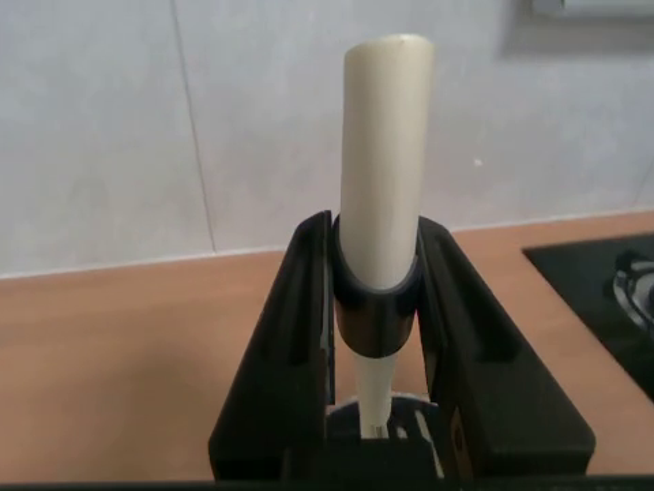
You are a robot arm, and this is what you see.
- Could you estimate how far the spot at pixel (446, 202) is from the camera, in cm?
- about 73.9 cm
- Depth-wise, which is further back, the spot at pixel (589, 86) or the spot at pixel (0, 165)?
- the spot at pixel (589, 86)
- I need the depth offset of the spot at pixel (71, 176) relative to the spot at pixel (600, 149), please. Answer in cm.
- about -16.7 cm
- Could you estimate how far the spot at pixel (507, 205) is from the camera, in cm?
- about 77.5 cm
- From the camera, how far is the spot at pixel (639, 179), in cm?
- about 81.5 cm
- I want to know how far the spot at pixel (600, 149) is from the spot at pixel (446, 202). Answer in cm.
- about 28.5 cm
